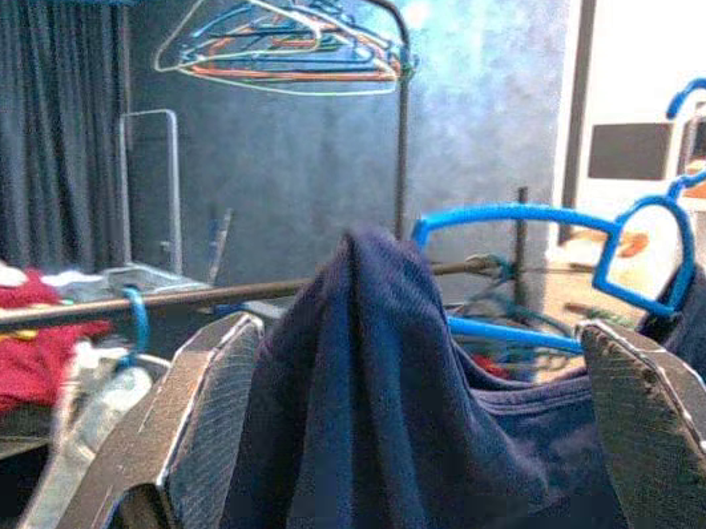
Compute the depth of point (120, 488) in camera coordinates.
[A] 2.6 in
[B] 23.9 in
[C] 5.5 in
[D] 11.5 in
[A] 2.6 in

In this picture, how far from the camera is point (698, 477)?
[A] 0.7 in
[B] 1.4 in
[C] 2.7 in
[C] 2.7 in

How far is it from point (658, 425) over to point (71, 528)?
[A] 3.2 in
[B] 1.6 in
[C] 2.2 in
[A] 3.2 in

